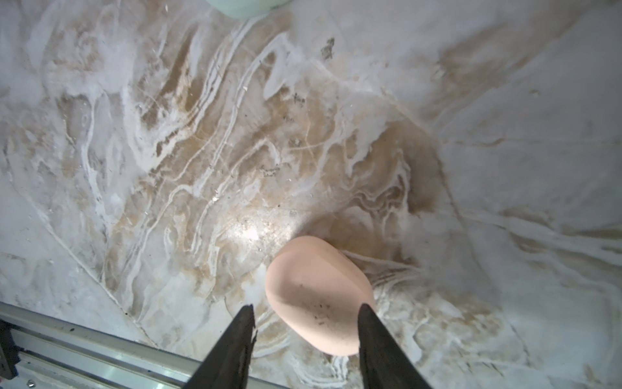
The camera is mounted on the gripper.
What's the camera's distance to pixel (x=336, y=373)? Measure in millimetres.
The depth is 143 millimetres.

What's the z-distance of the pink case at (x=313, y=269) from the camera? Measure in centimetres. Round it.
Somewhere near 10 centimetres.

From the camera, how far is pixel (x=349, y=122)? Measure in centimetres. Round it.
Its depth is about 11 centimetres.

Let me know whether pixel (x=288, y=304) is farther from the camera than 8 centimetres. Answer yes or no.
Yes

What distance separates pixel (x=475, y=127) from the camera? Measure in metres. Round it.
0.10 metres from the camera.

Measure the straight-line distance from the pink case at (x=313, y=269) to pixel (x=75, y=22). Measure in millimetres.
The distance is about 208 millimetres.

